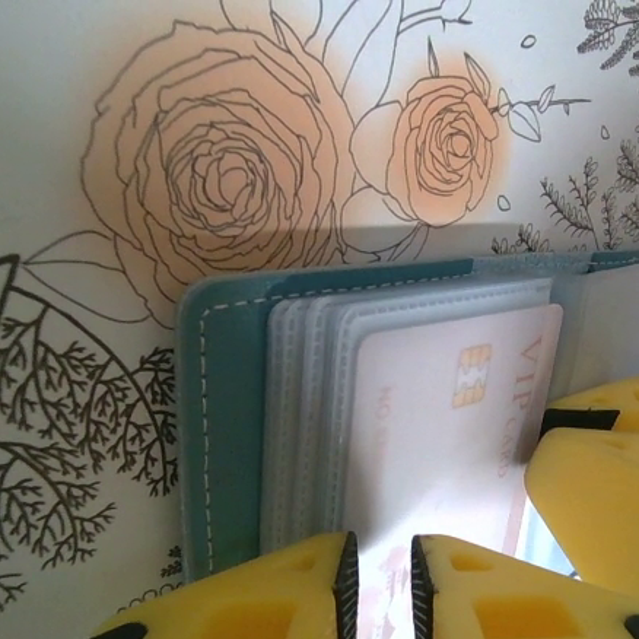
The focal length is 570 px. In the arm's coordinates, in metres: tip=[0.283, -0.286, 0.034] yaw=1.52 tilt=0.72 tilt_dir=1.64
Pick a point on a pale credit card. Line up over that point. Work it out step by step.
Pale credit card: at (450, 394)
Spot straight below the gripper: (363, 541)
Error right in the picture ≈ 0.019 m
Error up in the picture ≈ 0.022 m
Picture right, in the arm's axes = (cos(yaw), sin(yaw)) = (cos(1.52), sin(1.52)) = (0.051, 0.999)
Picture up, in the arm's axes = (-sin(yaw), cos(yaw)) = (-0.999, 0.051)
Move = error right × picture right + error up × picture up = 0.019 × (0.051, 0.999) + 0.022 × (-0.999, 0.051) = (-0.021, 0.020) m
Target = tip + move = (0.283, -0.286) + (-0.021, 0.020) = (0.262, -0.266) m
Length of the move = √((-0.021)² + 0.020²) = 0.029 m
Lined up before the move (within 0.02 m)? 0.029 ≥ 0.02, so no
